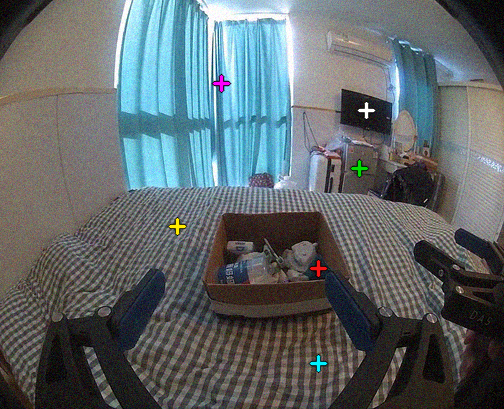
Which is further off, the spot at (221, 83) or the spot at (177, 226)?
The spot at (221, 83)

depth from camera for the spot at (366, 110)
Roughly 1669 millimeters

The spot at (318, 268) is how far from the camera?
Roughly 304 millimeters

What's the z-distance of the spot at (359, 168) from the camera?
Roughly 1712 millimeters

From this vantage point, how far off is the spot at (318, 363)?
Roughly 210 millimeters

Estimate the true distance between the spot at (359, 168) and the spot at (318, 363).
Roughly 1980 millimeters

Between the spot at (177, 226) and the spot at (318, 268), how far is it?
Roughly 401 millimeters

